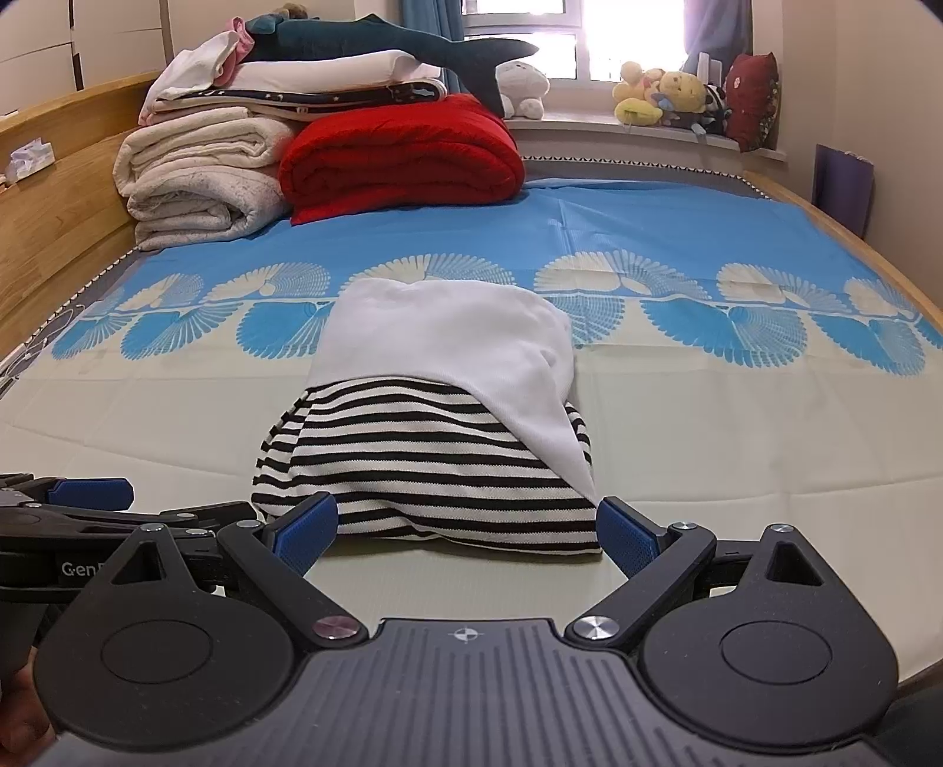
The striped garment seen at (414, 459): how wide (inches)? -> The estimated width of the striped garment seen at (414, 459) is 4.9 inches.
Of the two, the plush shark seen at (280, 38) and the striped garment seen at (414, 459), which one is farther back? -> Between the striped garment seen at (414, 459) and the plush shark seen at (280, 38), the one that lies farther from the camera is the plush shark.
